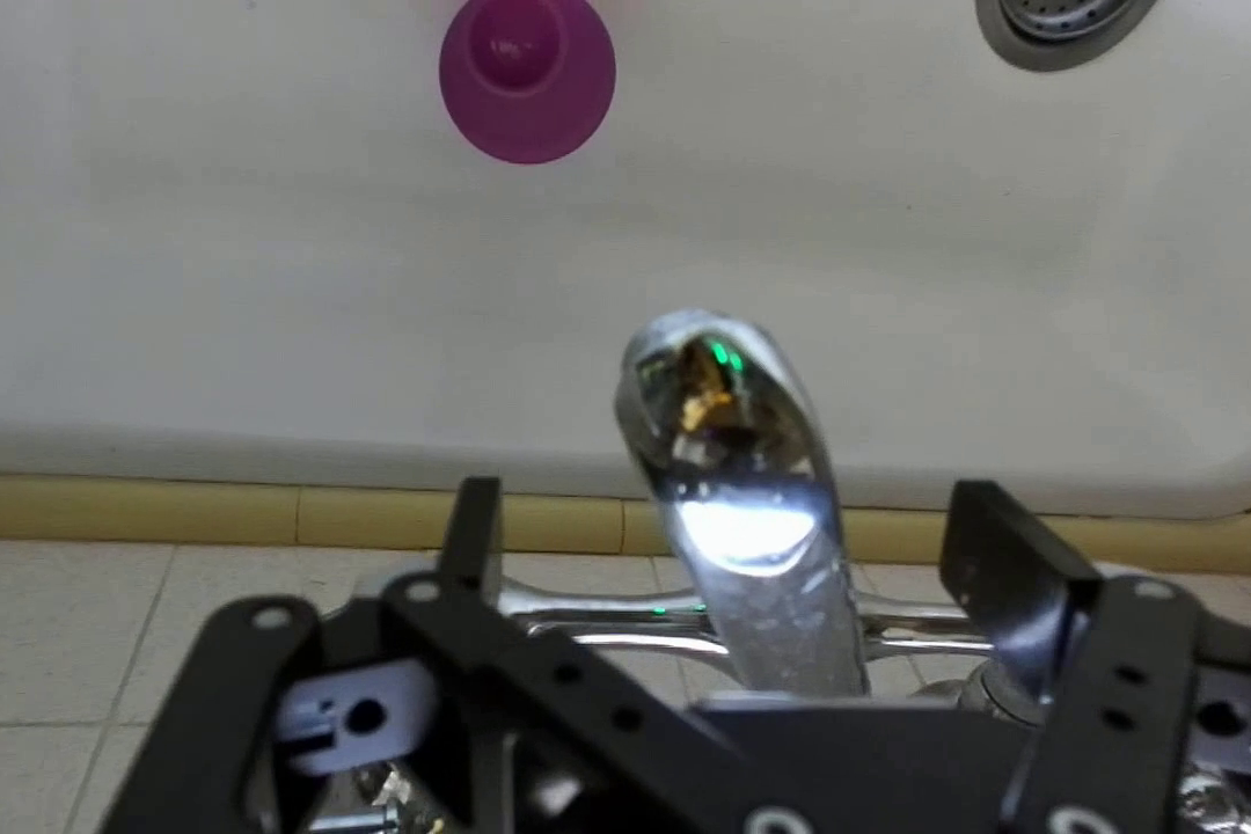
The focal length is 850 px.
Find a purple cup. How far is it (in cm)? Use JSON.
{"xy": [525, 50], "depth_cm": 36.6}
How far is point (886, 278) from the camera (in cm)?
53.4
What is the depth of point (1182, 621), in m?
0.108
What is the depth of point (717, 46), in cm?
44.8
